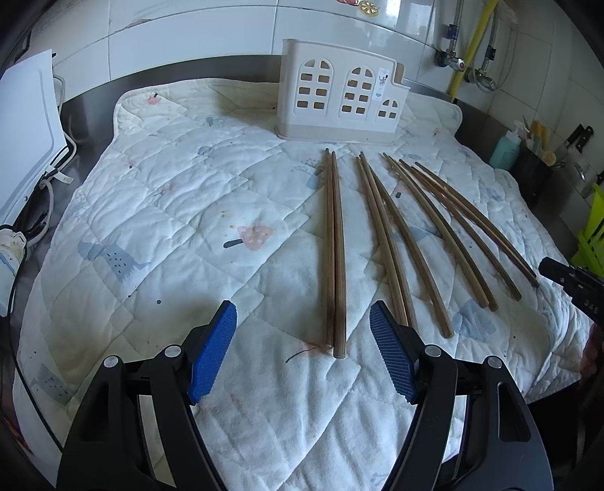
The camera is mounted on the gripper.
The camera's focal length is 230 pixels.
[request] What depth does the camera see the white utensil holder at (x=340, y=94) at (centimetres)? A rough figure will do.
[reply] About 26cm
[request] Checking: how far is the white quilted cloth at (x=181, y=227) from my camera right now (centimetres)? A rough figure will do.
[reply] About 17cm
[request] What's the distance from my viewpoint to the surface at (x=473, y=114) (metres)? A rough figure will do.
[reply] About 0.45m
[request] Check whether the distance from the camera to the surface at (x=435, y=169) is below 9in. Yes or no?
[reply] No
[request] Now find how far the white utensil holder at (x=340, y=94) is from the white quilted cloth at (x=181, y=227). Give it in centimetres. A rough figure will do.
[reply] About 25cm
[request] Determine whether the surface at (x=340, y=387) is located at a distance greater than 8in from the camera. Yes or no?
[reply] No
